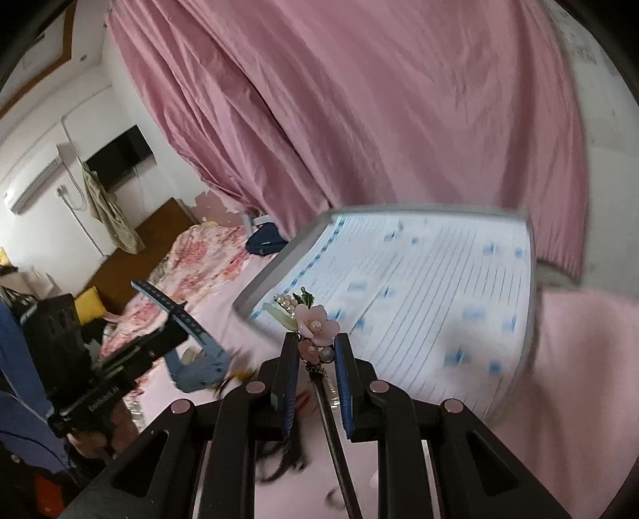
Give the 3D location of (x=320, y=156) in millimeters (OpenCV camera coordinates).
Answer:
(14, -406, 749)

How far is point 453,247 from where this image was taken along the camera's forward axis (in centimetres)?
26.7

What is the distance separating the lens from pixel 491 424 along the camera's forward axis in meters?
0.123

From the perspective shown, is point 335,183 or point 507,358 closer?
point 507,358

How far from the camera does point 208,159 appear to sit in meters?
1.191

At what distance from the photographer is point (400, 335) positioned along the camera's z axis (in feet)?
0.736

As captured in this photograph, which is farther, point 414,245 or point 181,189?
point 181,189

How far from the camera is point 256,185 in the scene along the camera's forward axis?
810 mm

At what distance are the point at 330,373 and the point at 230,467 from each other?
83 millimetres

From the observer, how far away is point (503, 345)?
160 millimetres

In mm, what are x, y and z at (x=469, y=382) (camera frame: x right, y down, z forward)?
(125, 84, 158)

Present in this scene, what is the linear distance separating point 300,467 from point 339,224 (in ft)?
1.215

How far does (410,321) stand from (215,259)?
54.95 inches

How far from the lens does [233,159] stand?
0.812 meters

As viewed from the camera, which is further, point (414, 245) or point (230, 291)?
point (230, 291)

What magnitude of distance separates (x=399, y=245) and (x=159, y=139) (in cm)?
236.2

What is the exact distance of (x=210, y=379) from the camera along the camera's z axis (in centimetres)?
17.8
